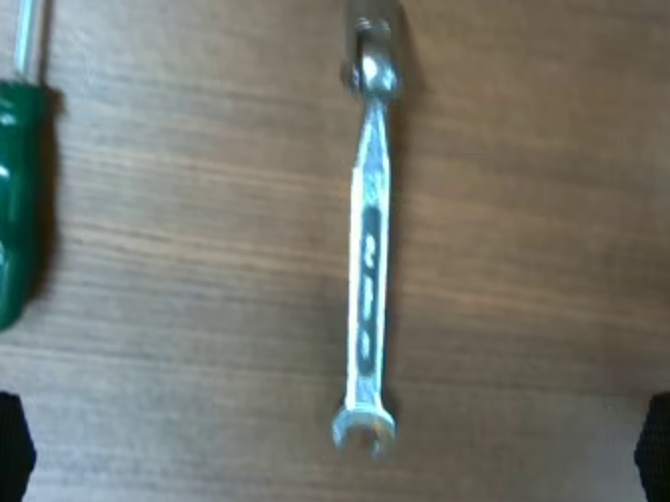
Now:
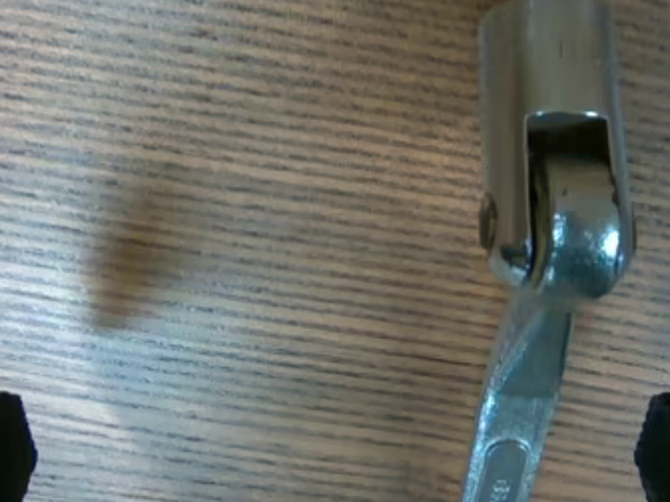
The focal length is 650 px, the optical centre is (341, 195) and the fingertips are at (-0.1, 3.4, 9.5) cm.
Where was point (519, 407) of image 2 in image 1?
[371, 180]
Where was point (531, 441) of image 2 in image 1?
[381, 205]
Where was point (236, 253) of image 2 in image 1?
[224, 135]
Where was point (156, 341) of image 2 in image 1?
[178, 193]
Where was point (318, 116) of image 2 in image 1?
[270, 60]
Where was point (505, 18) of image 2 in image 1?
out of view
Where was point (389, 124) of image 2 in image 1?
[303, 62]
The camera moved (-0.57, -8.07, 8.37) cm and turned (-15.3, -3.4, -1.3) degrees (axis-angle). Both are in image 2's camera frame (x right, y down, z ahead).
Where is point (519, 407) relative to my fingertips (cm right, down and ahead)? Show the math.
Same point in image 1: (371, 180)
Lens distortion: small
With the camera's turn undone = (371, 180) rotated by (15.3, 3.4, 1.3) degrees = (415, 2)
Shift in y = 2 − 407 = -405 px
Pixels from centre = 2 − 195 = -193 px
Depth = (focal length × move down − pixels from centre × move ahead) ÷ shift = (650 × (-8.07) − (-193) × 8.37) ÷ (-405) = (-5245.5 − (-1615.41)) ÷ (-405) = -3630.09 ÷ (-405) = 9.0 cm
Right of the camera = (x − centre x) × depth ÷ focal length = (519 − 341) × 9.0 ÷ 650 = 2.5 cm
Down from the camera = (y − centre y) × depth ÷ focal length = (407 − 195) × 9.0 ÷ 650 = 2.9 cm
From the fingertips = (right, down, depth) − fingertips = (2.5, 2.9, 9.0) − (-0.1, 3.4, 9.5) = (2.6, -0.5, -0.5) cm
Is that point where the fingertips would close? maybe
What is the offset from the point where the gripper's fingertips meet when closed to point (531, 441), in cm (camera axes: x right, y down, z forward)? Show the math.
Same point in image 1: (381, 205)
Lens distortion: small
With the camera's turn undone = (381, 205) rotated by (15.3, 3.4, 1.3) degrees = (424, 29)
Shift in y = 29 − 441 = -412 px
Pixels from centre = 29 − 195 = -166 px
Depth = (focal length × move down − pixels from centre × move ahead) ÷ shift = (650 × (-8.07) − (-166) × 8.37) ÷ (-412) = (-5245.5 − (-1389.42)) ÷ (-412) = -3856.08 ÷ (-412) = 9.4 cm
Right of the camera = (x − centre x) × depth ÷ focal length = (531 − 341) × 9.4 ÷ 650 = 2.7 cm
Down from the camera = (y − centre y) × depth ÷ focal length = (441 − 195) × 9.4 ÷ 650 = 3.6 cm
From the fingertips = (right, down, depth) − fingertips = (2.7, 3.6, 9.4) − (-0.1, 3.4, 9.5) = (2.8, 0.2, -0.1) cm
Is that point where the fingertips would close? maybe
